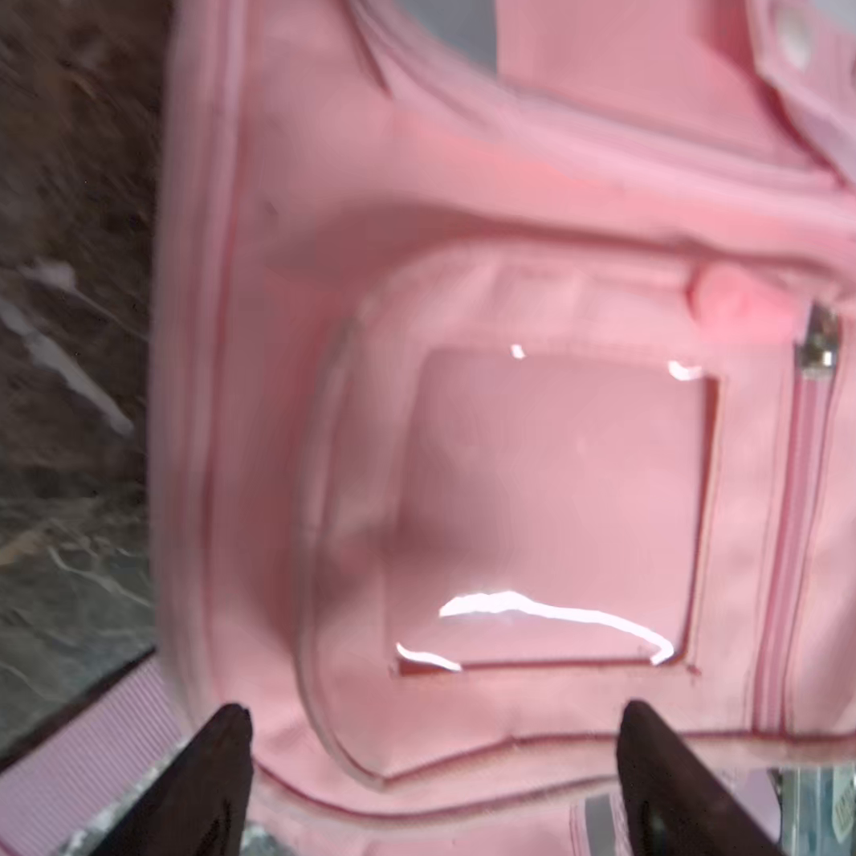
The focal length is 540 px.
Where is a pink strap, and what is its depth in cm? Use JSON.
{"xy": [13, 822], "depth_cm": 14.2}
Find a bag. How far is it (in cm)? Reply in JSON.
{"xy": [629, 393], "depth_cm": 11.8}
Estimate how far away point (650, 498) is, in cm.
12.5
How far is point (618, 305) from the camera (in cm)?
11.1
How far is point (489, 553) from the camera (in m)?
0.12
